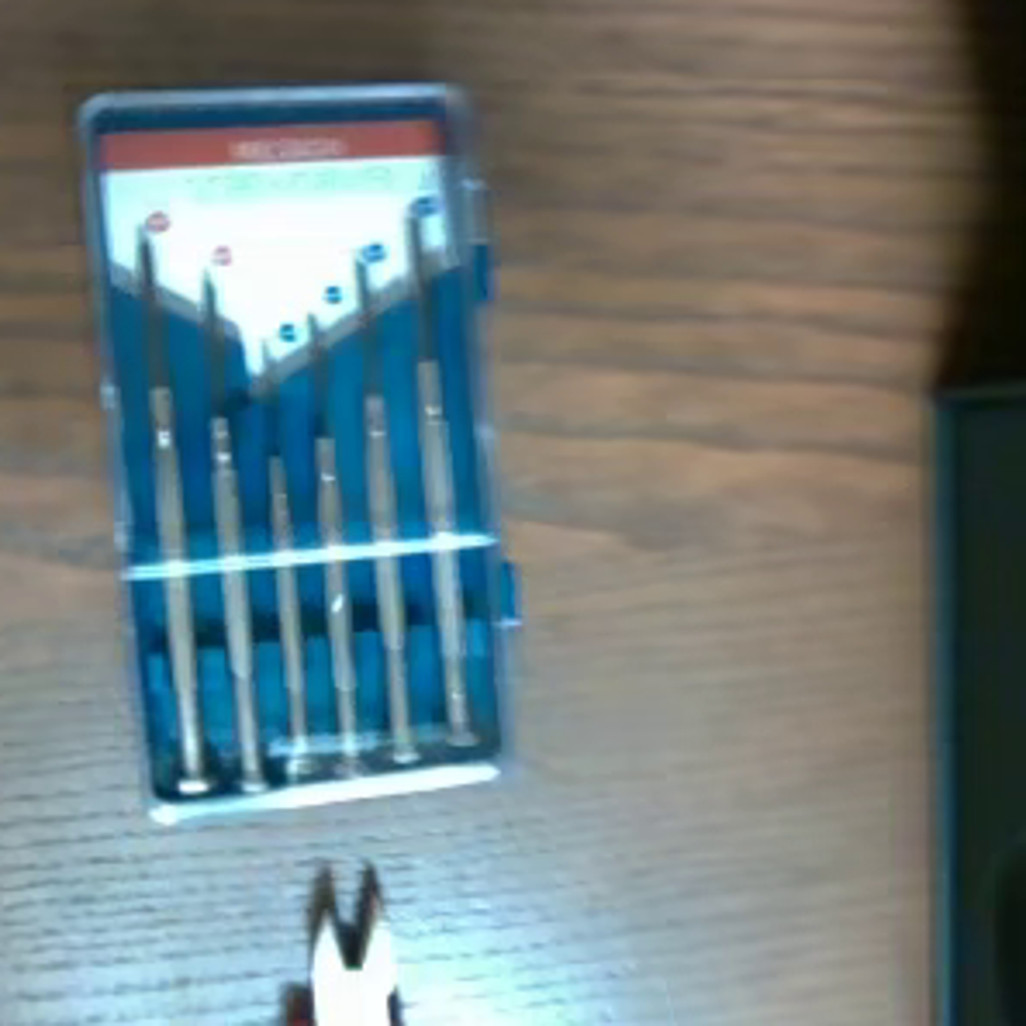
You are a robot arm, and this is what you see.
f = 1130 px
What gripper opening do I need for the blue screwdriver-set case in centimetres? 7.1 centimeters
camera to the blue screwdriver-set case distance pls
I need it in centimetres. 21.5 centimeters
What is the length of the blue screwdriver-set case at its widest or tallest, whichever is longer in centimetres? 13.6 centimeters
